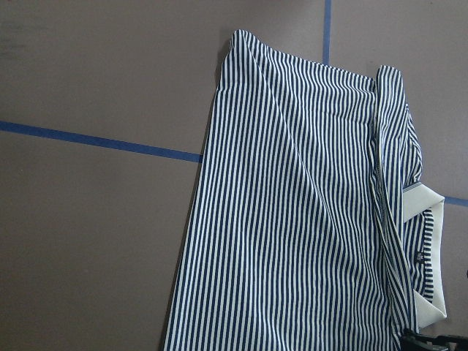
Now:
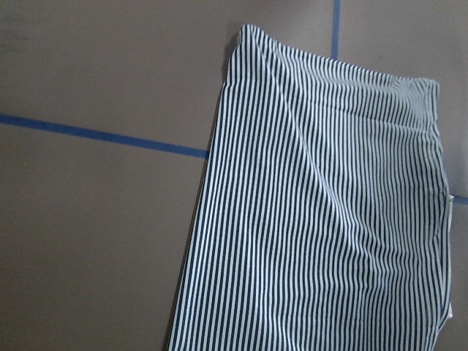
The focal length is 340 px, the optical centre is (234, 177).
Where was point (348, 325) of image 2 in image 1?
[343, 319]
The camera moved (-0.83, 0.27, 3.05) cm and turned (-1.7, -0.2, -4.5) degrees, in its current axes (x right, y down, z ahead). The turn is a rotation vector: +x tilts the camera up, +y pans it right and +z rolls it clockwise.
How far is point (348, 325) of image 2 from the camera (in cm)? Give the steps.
In image 1: (343, 319)
Lens distortion: small
Corrected for the turn = (343, 319) rotated by (1.7, 0.2, 4.5) degrees = (332, 315)
Disparity in x = 332 − 348 = -16 px
Pixels from centre = 332 − 234 = 98 px
Depth = (focal length × move right − pixels from centre × move ahead) ÷ disparity = (340 × (-0.83) − 98 × 3.05) ÷ (-16) = (-282.2 − 298.9) ÷ (-16) = -581.1 ÷ (-16) = 36.3 cm
